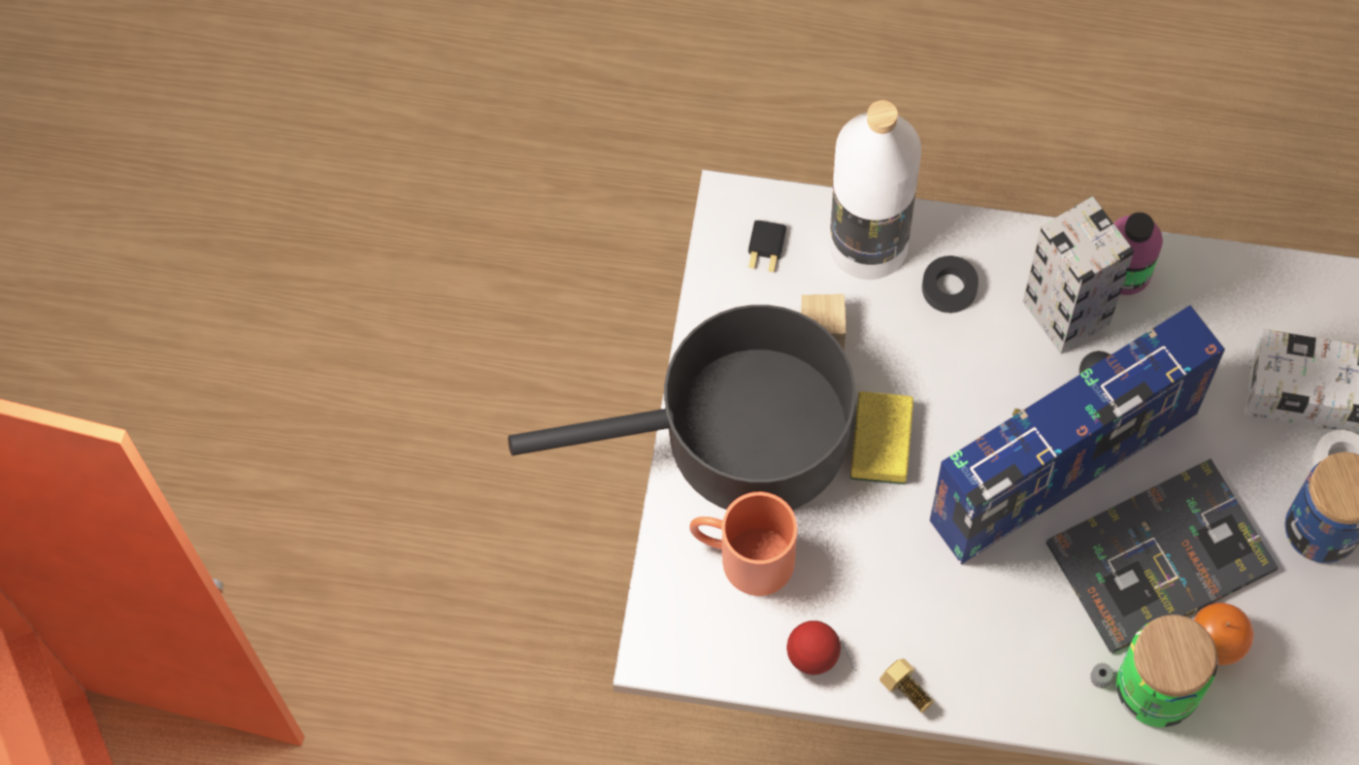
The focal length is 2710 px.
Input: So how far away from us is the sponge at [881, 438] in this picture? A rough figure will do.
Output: about 2.9 m
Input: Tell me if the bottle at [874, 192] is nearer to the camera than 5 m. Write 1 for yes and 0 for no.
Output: 1
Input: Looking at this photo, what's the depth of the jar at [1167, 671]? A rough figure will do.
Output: about 2.7 m
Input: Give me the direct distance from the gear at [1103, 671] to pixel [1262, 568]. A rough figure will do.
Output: about 0.2 m
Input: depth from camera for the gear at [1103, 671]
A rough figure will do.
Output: about 2.8 m
